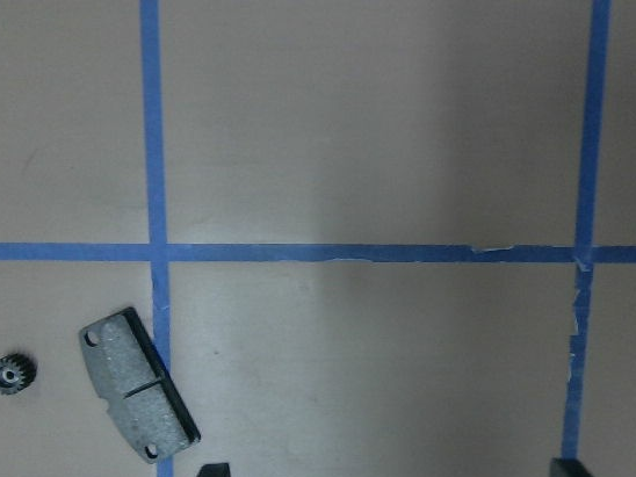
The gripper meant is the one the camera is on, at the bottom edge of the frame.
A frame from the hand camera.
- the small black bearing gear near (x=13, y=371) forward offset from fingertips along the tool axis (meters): 0.15
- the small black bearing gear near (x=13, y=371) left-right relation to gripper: left
